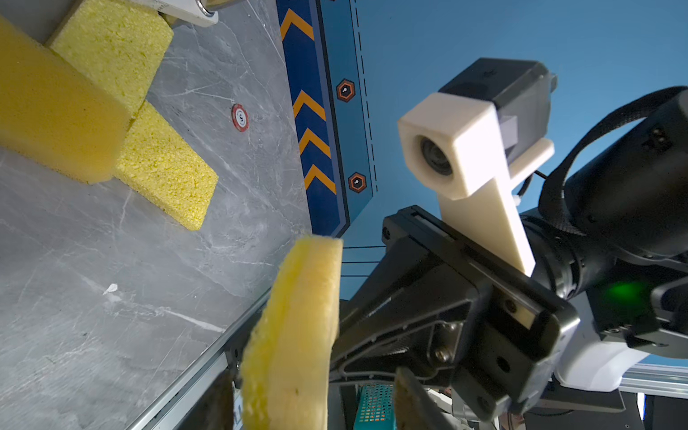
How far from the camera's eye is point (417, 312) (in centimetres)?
14.0

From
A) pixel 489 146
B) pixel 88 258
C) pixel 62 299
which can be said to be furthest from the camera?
pixel 88 258

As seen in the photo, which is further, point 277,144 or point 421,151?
point 277,144

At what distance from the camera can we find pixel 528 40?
58.2 cm

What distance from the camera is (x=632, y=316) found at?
0.657 ft

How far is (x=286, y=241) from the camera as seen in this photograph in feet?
1.915

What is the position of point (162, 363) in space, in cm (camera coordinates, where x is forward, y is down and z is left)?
(30.4, 14.9, 19.5)

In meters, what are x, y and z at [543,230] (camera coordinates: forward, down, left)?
(0.192, 0.008, -0.117)

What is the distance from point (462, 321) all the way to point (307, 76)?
2.193 ft

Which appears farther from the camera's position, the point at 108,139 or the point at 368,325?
the point at 108,139

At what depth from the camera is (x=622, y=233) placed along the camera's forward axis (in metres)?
0.165

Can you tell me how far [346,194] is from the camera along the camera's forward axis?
2.426ft

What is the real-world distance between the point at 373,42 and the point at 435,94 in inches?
23.75

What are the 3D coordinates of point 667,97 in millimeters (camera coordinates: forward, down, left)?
(174, -57, -166)

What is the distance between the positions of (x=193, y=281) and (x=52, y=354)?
0.487ft

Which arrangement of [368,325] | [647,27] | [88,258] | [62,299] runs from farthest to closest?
[647,27], [88,258], [62,299], [368,325]

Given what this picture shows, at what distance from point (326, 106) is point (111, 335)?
587 mm

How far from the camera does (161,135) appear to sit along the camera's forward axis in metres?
0.301

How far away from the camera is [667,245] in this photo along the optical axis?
15.8 centimetres

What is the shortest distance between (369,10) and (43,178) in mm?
631

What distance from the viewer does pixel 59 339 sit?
0.216m

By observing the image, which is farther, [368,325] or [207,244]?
[207,244]

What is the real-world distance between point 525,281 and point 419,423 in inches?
3.64
